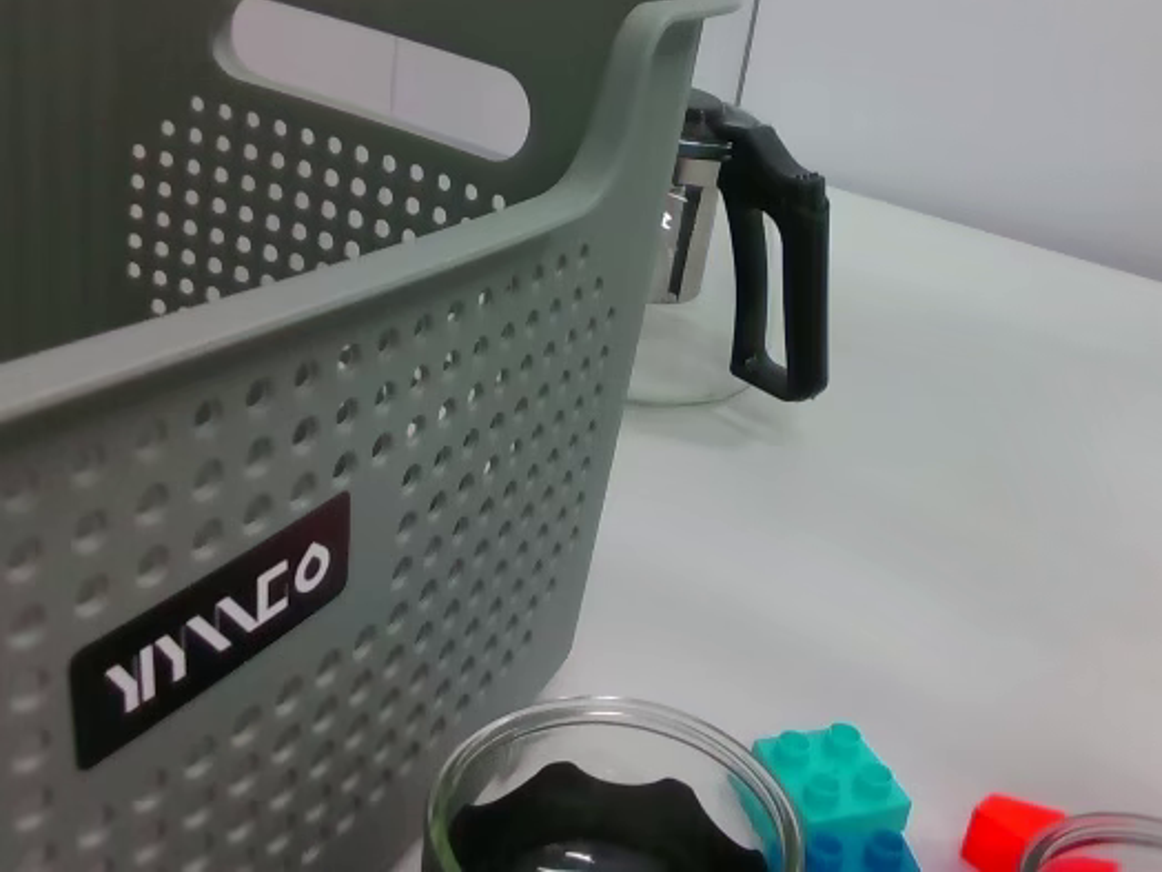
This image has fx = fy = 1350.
Between the grey-green storage bin and the teal block at [845, 793], the nearer to the camera turns out to be the grey-green storage bin.
